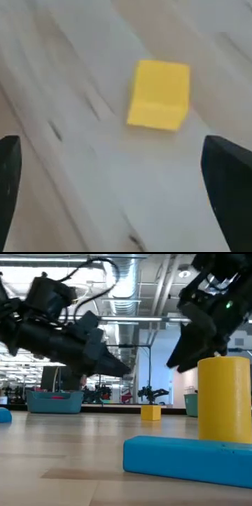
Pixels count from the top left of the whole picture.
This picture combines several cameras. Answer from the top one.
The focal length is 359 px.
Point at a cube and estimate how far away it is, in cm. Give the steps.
Pixel: (160, 95)
Edge pixels: (155, 129), (165, 60)
Size in pixels = √((165 - 155)² + (129 - 60)²) = 70 px
True size ≈ 3.9 cm
Depth = focal length × true size / size in pixels = 359 × 3.9 / 70 = 20.0 cm
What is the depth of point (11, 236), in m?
0.188
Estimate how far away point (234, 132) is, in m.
0.213
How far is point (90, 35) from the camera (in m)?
0.248
